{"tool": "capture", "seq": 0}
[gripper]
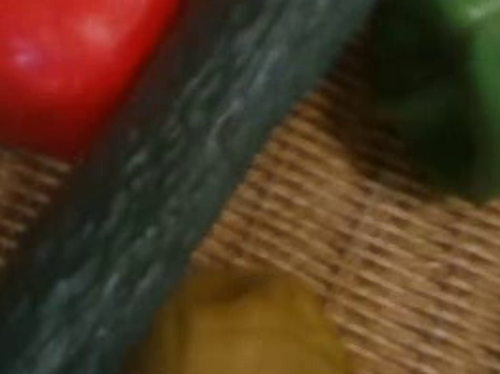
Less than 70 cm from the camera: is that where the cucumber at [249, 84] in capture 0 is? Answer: yes
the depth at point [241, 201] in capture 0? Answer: 33.4 cm
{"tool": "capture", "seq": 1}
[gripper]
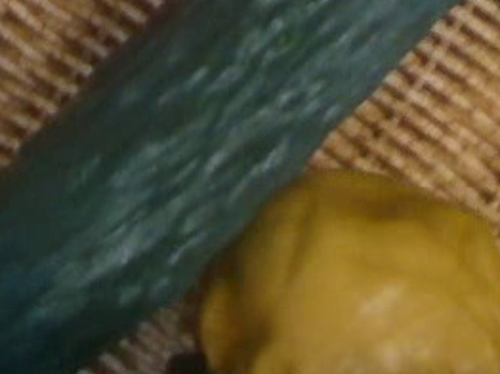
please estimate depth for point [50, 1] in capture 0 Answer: 28.1 cm
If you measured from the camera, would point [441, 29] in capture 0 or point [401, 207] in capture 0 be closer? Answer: point [441, 29] in capture 0
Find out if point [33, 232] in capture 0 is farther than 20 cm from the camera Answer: yes
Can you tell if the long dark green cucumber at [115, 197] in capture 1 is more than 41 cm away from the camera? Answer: no
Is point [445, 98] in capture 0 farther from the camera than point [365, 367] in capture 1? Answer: yes
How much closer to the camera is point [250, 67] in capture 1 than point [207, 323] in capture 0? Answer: 9.5 cm
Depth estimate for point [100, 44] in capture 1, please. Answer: 24.9 cm
